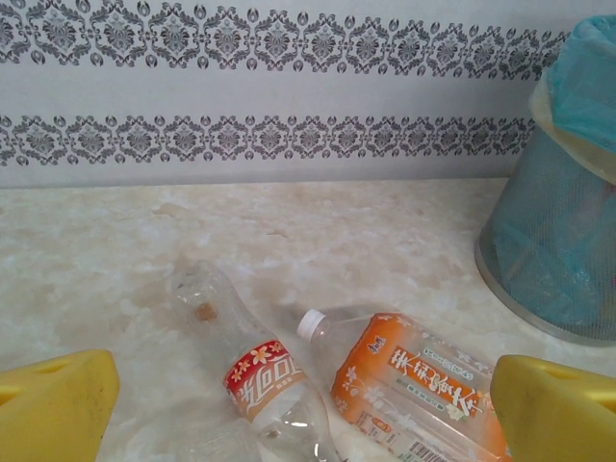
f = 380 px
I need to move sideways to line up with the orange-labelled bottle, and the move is 3.7 in right.
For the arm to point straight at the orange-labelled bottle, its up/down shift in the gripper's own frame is 6.4 in down.
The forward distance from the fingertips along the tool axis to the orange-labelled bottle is 5.9 in.
